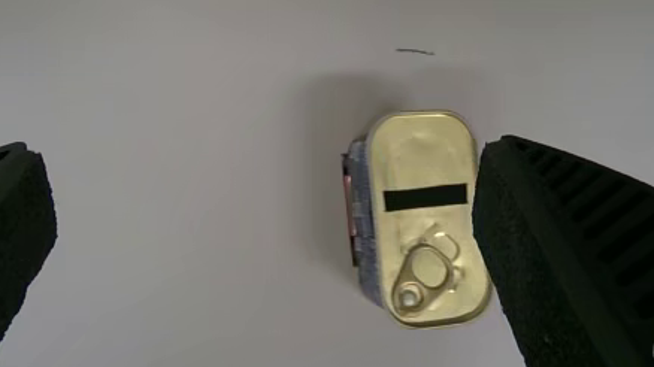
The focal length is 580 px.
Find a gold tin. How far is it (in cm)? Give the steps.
Location: (421, 152)
Edges: (417, 112), (438, 326)
Size in pixels = √((438 − 417)² + (326 − 112)²) = 215 px
Physical size ≈ 9.8 cm
Depth = focal length × physical size / size in pixels = 580 × 9.8 / 215 = 26.4 cm
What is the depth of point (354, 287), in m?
0.309
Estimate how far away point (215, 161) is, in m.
0.306
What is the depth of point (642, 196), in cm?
9.2
